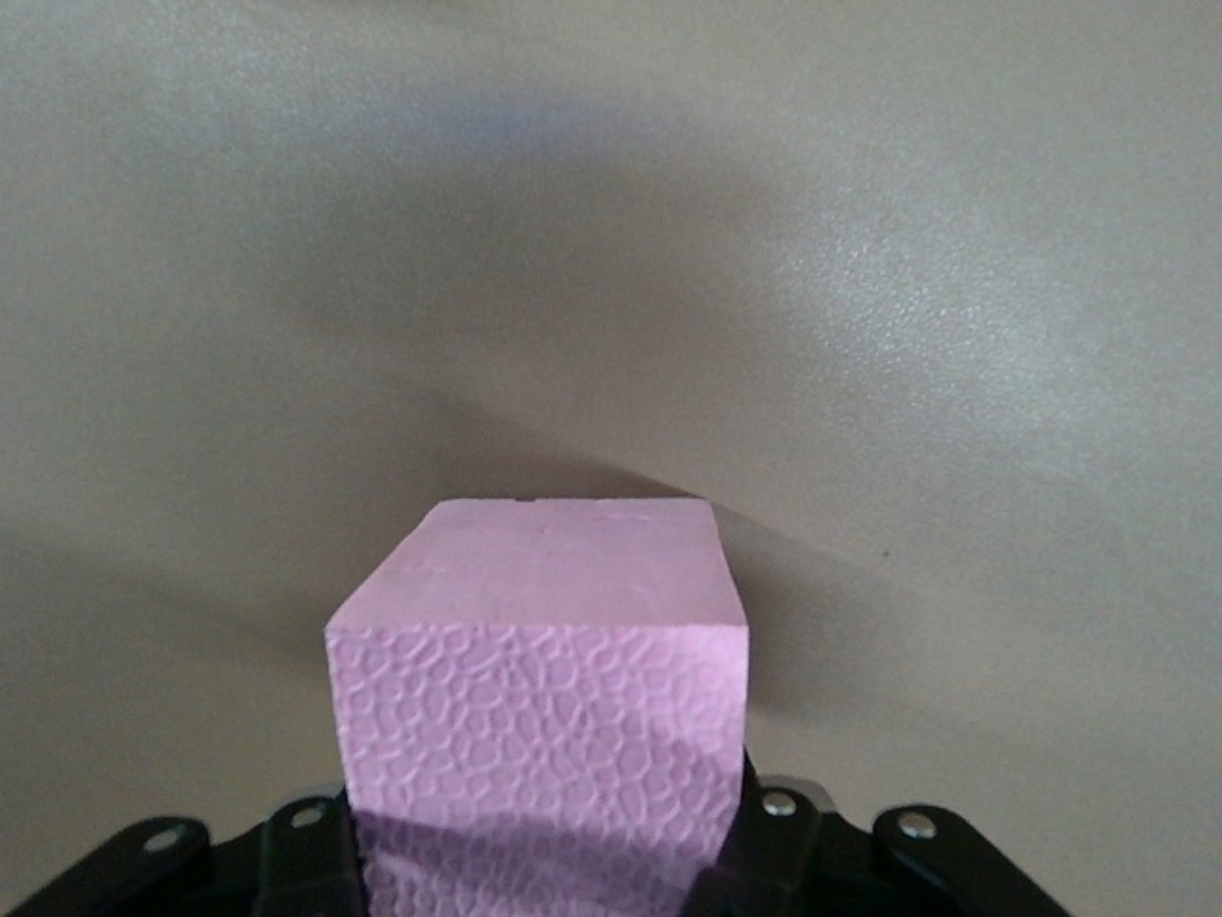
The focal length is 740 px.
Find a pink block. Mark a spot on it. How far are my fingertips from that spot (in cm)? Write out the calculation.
Where the fingertips would meet: pixel (567, 730), depth ≈ 16.4 cm
Pink block: pixel (541, 658), depth ≈ 10.1 cm
Ahead = object depth − fingertip depth = 10.1 − 16.4 = -6.3 cm
Right of the fingertips ≈ 0.1 cm
Down from the fingertips ≈ -3.3 cm
Straight-line distance = √(ahead² + right² + down²) = √((-6.3)² + 0.1² + (-3.3)²) = 7.1 cm
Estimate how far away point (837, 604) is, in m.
0.163
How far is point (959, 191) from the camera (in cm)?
13.9
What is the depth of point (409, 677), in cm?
10.3
